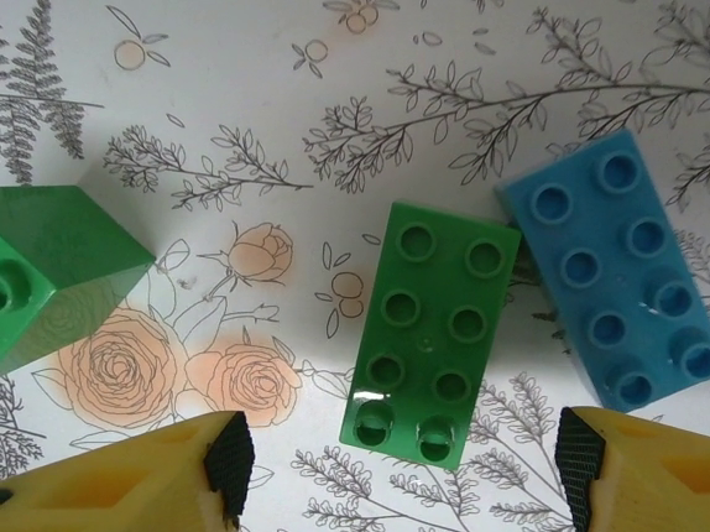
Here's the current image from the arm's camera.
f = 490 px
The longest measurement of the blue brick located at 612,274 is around 0.063 metres.
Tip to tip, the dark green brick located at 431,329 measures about 0.063 metres.
